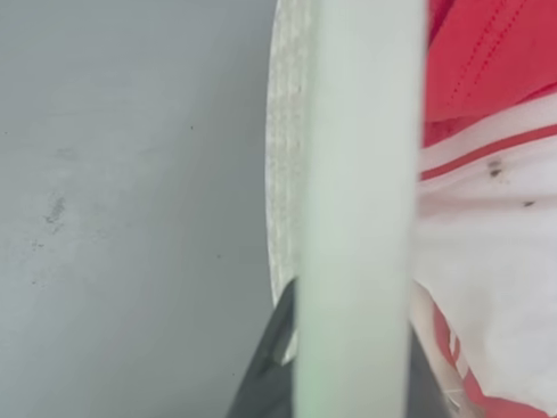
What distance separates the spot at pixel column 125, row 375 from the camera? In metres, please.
0.445 m

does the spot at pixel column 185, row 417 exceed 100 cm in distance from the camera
no

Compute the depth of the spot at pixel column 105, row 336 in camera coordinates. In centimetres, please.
43.9 cm

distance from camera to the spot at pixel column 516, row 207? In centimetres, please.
20.5 cm

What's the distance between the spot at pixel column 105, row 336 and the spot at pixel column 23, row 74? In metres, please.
0.195 m

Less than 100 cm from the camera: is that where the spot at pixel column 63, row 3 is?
yes

